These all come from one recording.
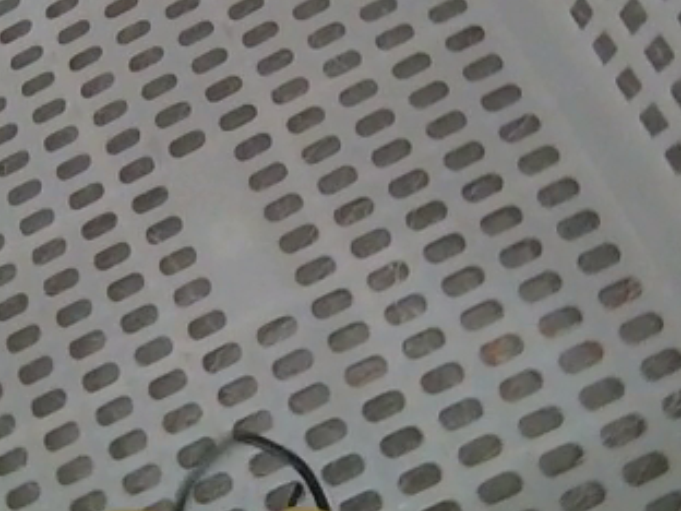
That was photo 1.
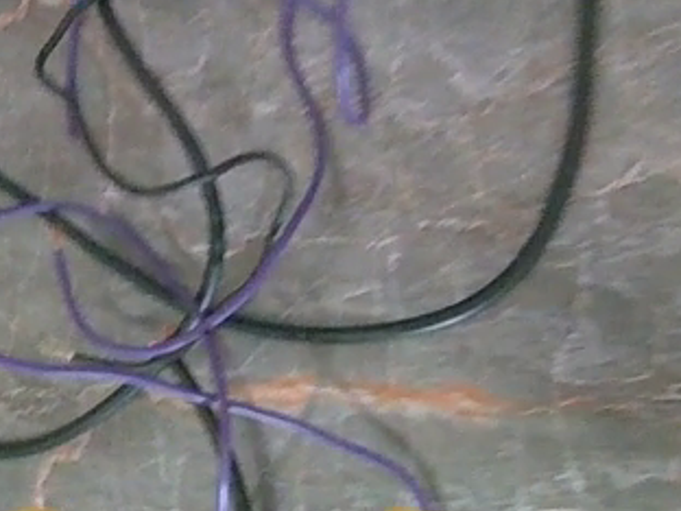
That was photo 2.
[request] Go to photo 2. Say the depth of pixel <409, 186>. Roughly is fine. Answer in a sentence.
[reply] The camera is separated from pixel <409, 186> by 6 inches.
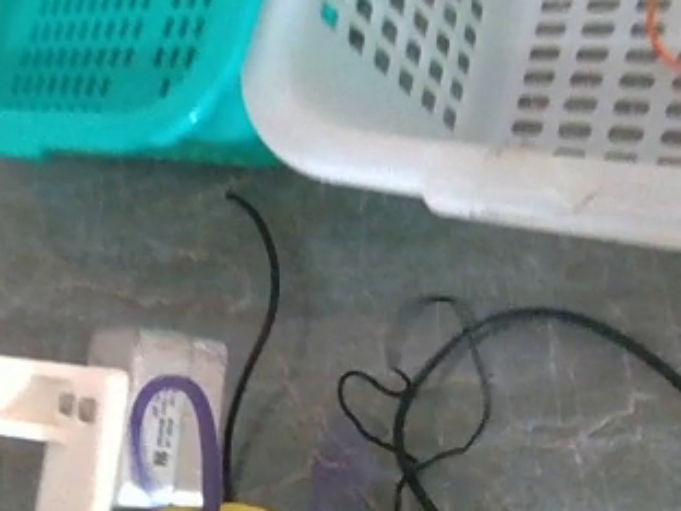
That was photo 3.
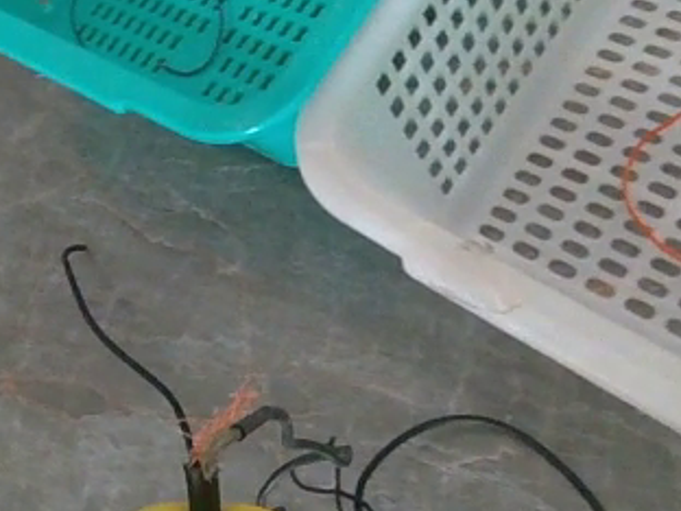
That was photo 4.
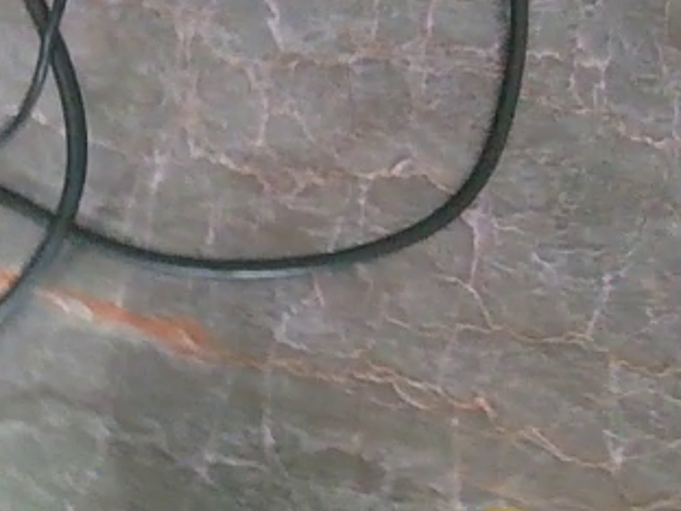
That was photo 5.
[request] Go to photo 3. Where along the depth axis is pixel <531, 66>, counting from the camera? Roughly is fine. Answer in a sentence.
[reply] Pixel <531, 66> lies at roughly 12 inches from the camera.
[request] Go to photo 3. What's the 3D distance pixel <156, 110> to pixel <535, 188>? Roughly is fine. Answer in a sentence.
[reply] Pixel <535, 188> lies at a distance from pixel <156, 110> of about 4 inches.
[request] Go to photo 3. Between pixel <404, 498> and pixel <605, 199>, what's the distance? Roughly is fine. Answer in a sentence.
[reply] Pixel <404, 498> and pixel <605, 199> are 6 inches apart.
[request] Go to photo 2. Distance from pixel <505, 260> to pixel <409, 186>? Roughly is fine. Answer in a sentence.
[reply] The 3D distance between pixel <409, 186> and pixel <505, 260> comes to 1 inch.
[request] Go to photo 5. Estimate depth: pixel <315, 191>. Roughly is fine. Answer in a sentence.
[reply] Pixel <315, 191> has a depth from the camera of 6 inches.
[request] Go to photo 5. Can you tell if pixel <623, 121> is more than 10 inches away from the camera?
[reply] no
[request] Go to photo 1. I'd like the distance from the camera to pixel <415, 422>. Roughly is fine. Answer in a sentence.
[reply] Measured from the camera, pixel <415, 422> is 8 inches away.
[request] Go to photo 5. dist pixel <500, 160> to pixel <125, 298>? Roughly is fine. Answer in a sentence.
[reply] The vector from pixel <500, 160> to pixel <125, 298> has a length of 3 inches.
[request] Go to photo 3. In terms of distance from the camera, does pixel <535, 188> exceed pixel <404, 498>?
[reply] no
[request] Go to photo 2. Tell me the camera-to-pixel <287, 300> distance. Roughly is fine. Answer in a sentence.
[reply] Seen from the camera, pixel <287, 300> lies at a depth of 7 inches.
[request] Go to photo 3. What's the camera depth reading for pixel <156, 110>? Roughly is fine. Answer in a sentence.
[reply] The camera sees pixel <156, 110> at a depth of 9 inches.
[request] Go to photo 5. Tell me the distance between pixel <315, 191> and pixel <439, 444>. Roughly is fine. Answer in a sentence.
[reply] The real-world distance between pixel <315, 191> and pixel <439, 444> is approximately 2 inches.
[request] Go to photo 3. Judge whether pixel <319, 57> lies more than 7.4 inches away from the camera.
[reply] yes
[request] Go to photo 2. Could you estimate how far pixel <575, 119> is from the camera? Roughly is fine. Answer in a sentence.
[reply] The distance from the camera to pixel <575, 119> is 6 inches.
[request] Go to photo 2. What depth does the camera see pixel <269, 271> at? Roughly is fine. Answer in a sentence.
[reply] Seen from the camera, pixel <269, 271> lies at a depth of 6 inches.
